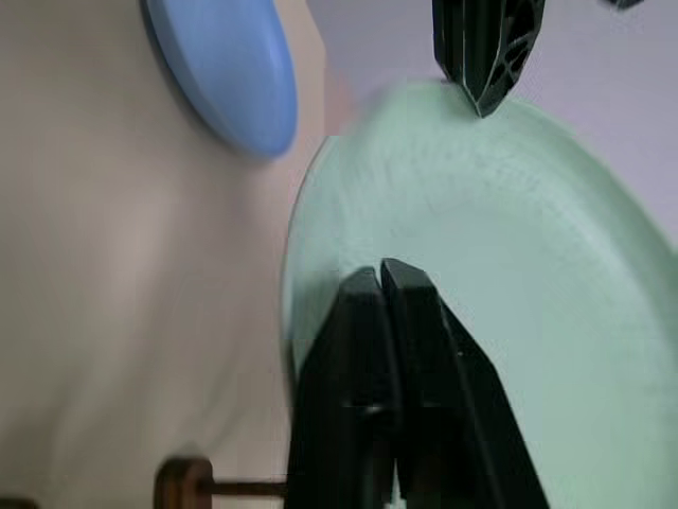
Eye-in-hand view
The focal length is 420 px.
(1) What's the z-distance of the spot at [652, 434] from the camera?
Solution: 15.0 cm
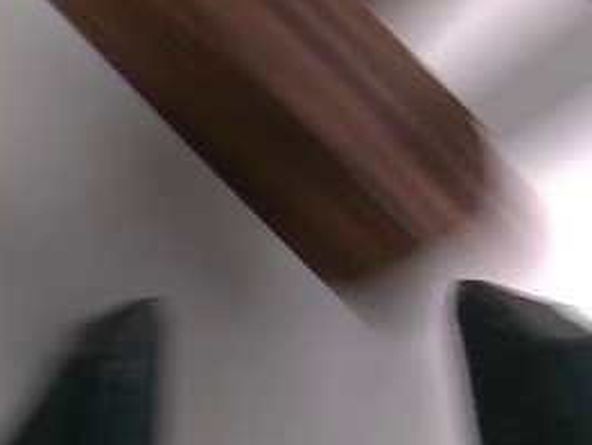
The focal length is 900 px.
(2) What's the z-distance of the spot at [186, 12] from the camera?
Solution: 11.4 cm
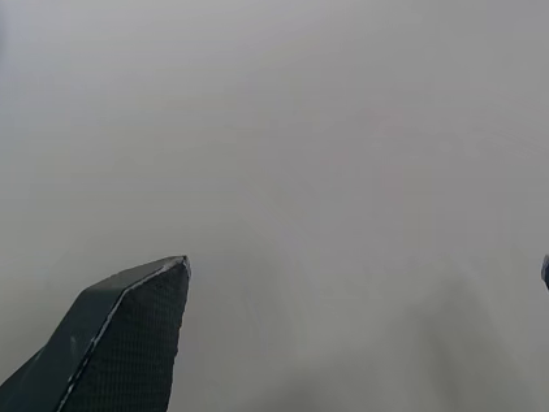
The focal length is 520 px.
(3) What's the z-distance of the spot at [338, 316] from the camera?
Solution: 12.6 cm
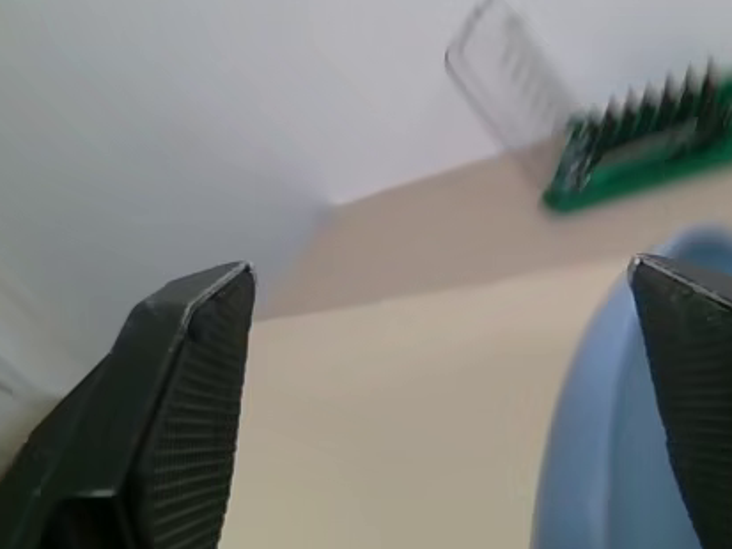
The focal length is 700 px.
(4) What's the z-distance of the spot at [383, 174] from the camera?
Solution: 78.8 cm
